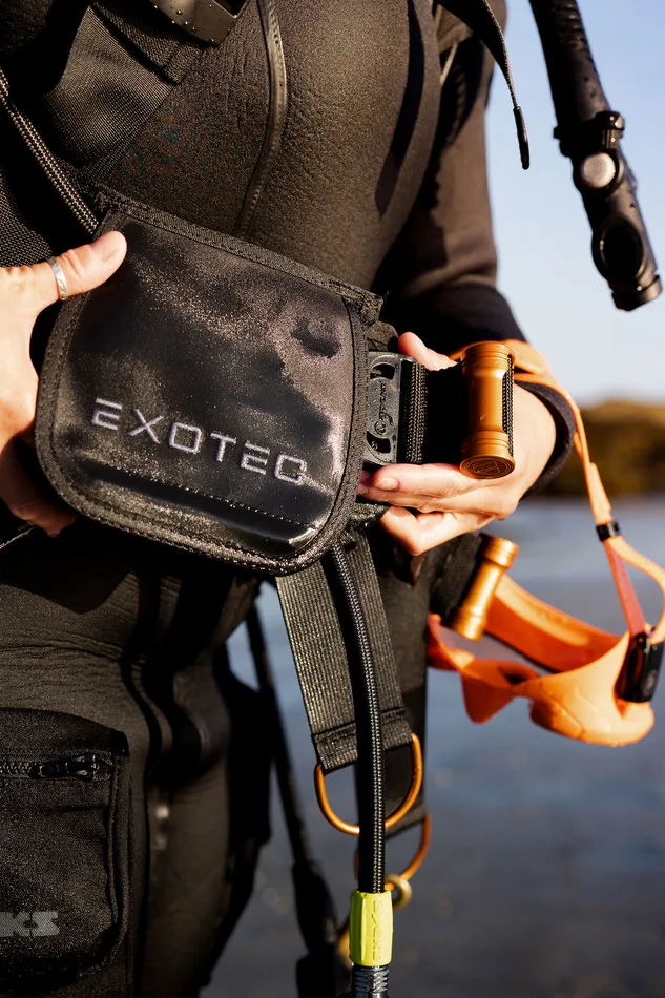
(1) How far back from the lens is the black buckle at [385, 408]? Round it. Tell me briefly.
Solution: It's roughly 28 inches from the lens.
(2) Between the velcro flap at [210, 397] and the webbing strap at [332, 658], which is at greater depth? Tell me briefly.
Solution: The webbing strap is the more distant one.
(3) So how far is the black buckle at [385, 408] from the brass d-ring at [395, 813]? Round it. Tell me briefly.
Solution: The distance is about 10 inches.
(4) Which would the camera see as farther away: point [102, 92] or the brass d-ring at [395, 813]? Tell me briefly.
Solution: The brass d-ring at [395, 813] is further.
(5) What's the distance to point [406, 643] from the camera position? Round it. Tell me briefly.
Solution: Close to 35 inches.
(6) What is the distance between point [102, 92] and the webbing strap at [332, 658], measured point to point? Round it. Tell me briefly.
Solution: My estimate is 13 inches.
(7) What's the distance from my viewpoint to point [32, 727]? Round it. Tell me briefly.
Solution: Looks like 28 inches.
